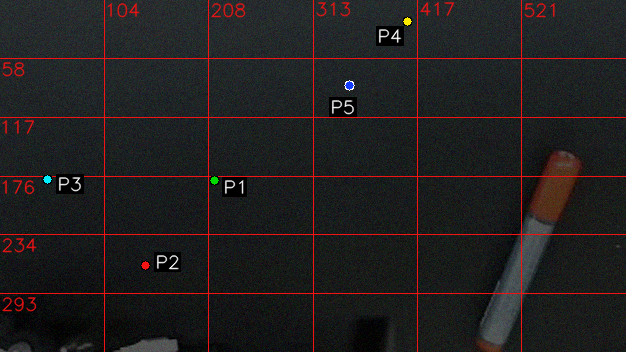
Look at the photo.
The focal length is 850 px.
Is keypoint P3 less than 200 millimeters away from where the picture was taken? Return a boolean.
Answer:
false
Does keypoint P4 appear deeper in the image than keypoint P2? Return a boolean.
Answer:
false
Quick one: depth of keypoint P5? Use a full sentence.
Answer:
From where the picture was taken, keypoint P5 is about 463 millimeters away.
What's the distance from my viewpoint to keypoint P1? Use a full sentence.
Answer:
The camera sees keypoint P1 at a depth of 493 millimeters.
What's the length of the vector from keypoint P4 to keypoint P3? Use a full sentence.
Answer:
The actual distance between keypoint P4 and keypoint P3 is close to 217 millimeters.
